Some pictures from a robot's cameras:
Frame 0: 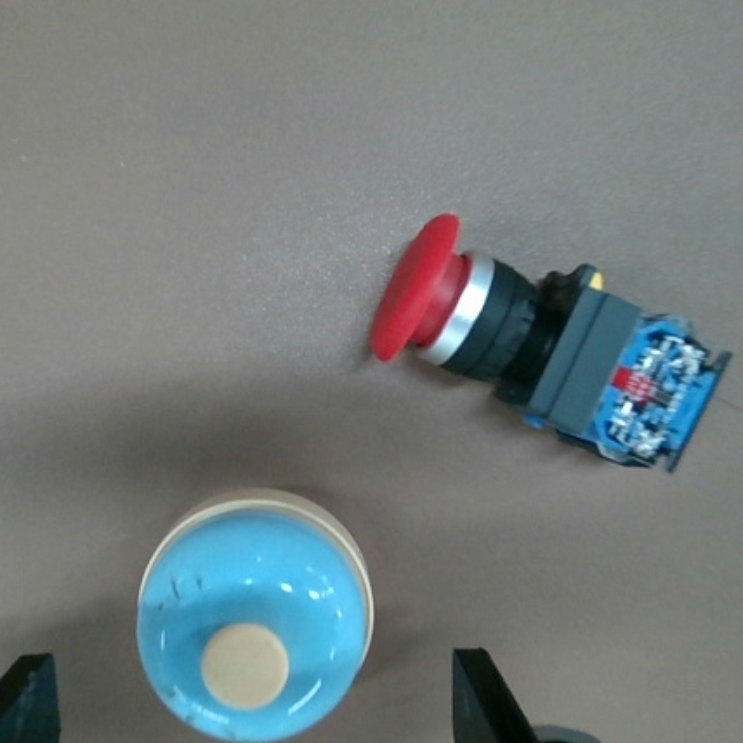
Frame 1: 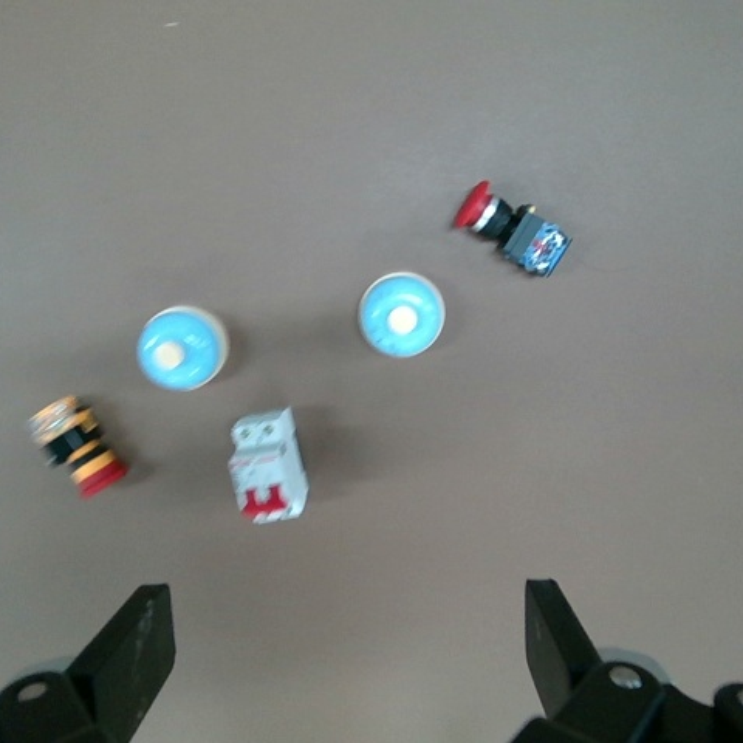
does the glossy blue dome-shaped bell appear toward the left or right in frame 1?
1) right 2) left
2)

